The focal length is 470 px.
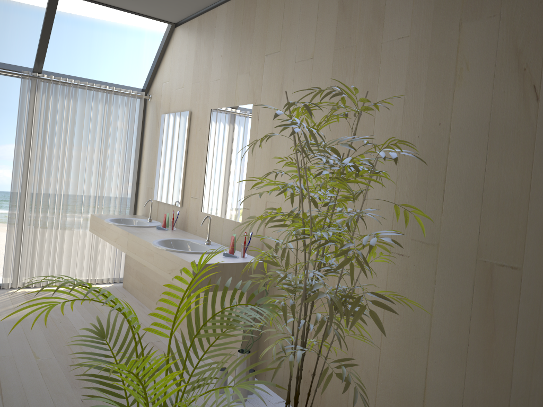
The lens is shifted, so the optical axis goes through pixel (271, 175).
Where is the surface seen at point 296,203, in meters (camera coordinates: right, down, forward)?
(0.15, 0.17, 2.89)

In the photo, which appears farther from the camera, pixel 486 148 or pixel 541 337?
pixel 486 148

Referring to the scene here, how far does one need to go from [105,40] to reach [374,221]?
13.9m

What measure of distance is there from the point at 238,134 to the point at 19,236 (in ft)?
8.29

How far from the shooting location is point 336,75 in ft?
8.77

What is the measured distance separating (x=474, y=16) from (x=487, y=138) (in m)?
0.53

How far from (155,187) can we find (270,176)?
78.9 inches

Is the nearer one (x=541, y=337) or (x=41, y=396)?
(x=541, y=337)

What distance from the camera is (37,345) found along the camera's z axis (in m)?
3.29

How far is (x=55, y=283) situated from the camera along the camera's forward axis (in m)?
4.73

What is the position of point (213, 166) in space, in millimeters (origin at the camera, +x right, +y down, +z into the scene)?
(-473, -75, 3822)

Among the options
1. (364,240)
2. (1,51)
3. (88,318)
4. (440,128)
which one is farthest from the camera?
(1,51)

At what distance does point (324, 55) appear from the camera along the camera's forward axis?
277 cm

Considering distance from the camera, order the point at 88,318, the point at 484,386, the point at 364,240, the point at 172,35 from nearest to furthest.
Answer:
the point at 364,240, the point at 484,386, the point at 88,318, the point at 172,35

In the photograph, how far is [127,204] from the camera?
201 inches

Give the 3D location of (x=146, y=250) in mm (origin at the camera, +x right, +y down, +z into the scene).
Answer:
(-919, 550, 3439)

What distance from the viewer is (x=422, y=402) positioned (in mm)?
2051

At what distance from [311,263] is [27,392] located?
1.99 metres

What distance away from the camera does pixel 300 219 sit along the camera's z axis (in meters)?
1.85

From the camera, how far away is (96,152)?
4.87 m

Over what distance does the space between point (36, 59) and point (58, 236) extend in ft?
5.65

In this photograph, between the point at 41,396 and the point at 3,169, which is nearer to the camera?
the point at 41,396

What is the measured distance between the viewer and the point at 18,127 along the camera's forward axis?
445 cm
